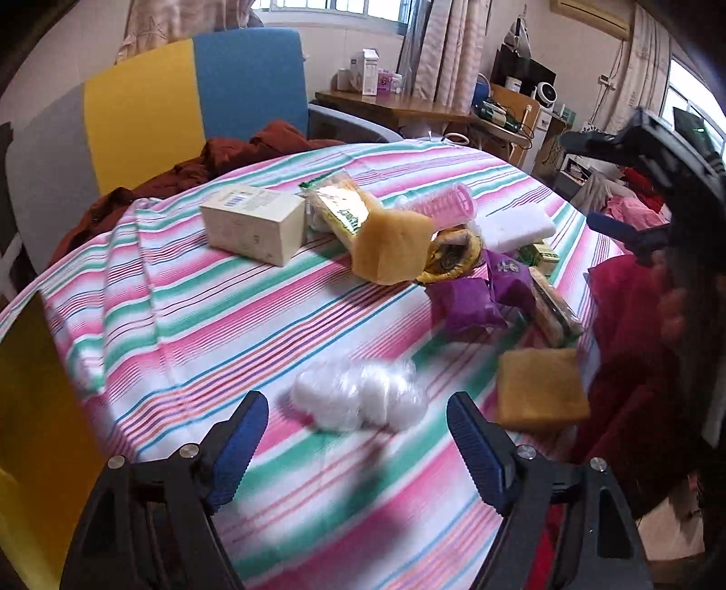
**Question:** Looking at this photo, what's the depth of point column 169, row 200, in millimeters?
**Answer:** 319 mm.

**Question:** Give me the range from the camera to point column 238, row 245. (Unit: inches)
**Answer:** 9.7 in.

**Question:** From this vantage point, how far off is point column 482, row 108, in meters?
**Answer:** 1.209 m.

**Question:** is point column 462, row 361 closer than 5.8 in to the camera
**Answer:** No.

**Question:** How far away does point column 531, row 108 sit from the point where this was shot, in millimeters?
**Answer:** 1249 mm.

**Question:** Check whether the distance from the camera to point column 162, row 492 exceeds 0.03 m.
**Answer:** Yes.

